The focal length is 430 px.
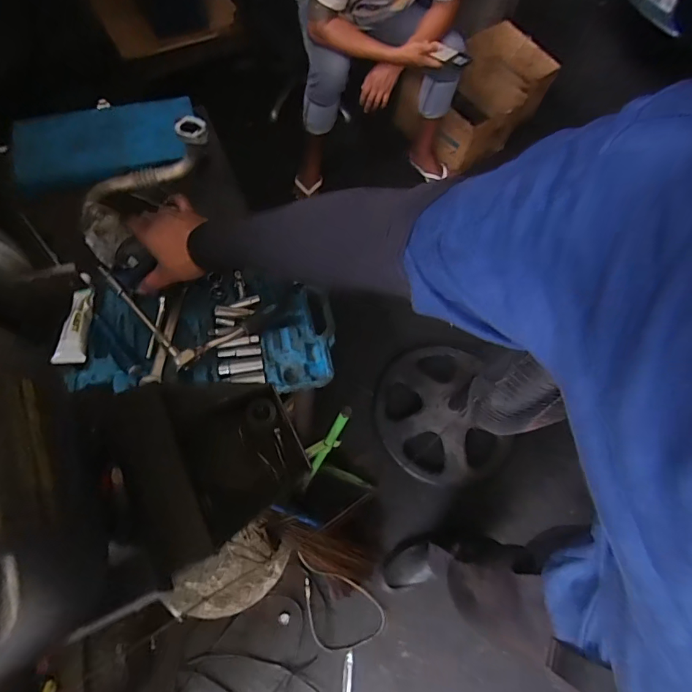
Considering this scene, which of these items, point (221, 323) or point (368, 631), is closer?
point (221, 323)

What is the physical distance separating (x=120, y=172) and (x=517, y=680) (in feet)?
5.020

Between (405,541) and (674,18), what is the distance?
2368 mm

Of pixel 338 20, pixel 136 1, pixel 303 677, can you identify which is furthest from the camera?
pixel 136 1

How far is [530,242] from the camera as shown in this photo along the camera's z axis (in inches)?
8.93

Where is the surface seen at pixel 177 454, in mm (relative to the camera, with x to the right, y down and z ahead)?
(-140, 90, 353)

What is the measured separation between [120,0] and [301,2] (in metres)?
0.610

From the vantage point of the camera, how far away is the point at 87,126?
0.787 metres

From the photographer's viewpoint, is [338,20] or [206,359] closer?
[206,359]

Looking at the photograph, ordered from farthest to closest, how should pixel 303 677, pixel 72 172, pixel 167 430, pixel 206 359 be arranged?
pixel 303 677, pixel 72 172, pixel 206 359, pixel 167 430

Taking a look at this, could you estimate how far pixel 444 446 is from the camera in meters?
1.336

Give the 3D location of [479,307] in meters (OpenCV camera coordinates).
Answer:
(0.092, -0.026, 0.294)

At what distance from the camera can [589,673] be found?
0.444 metres

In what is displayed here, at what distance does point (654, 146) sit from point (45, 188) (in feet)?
2.872

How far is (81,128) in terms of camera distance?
2.575 ft

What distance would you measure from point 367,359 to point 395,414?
202 millimetres

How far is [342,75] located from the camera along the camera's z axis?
1.361 metres

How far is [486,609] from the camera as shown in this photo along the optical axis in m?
0.688

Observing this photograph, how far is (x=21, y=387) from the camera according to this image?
0.682ft

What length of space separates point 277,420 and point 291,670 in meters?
1.063

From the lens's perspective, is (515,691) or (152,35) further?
(152,35)

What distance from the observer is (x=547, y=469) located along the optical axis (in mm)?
1289

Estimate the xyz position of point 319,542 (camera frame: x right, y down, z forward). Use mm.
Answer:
(-66, 501, 1087)
